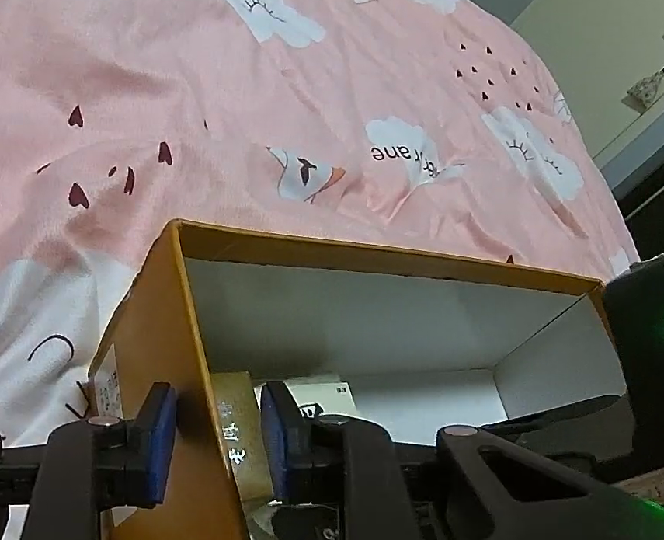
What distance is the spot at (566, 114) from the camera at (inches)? 42.7
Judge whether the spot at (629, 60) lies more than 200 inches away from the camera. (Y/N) N
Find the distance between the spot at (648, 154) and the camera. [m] 1.990
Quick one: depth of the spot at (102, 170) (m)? 0.276
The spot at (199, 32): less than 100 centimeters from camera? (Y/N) Y
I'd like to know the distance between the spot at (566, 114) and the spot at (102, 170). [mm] 1040
